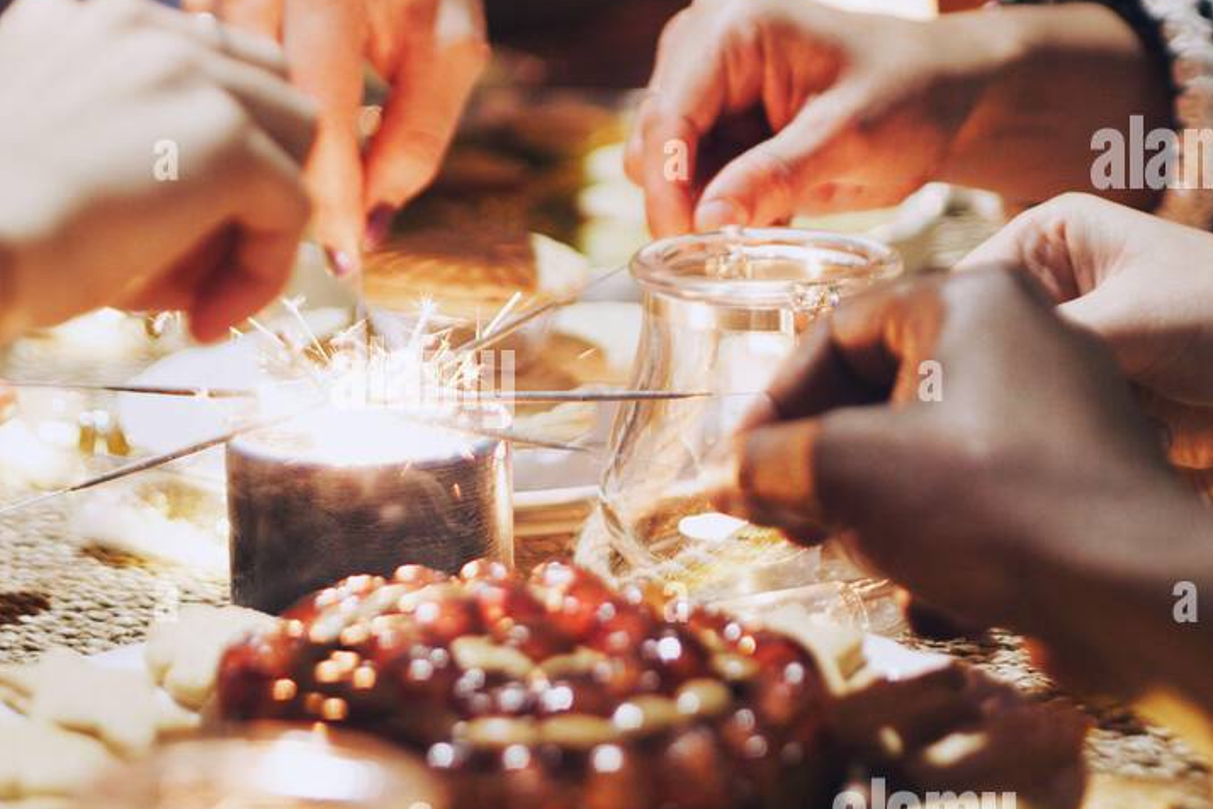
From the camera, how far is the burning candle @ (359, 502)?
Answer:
approx. 0.954 m
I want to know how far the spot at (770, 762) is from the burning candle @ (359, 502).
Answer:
approx. 0.223 m
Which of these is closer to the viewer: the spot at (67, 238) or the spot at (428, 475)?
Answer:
the spot at (67, 238)
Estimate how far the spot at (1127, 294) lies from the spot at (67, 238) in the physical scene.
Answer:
approx. 0.376 m
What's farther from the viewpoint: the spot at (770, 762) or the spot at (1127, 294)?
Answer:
the spot at (1127, 294)
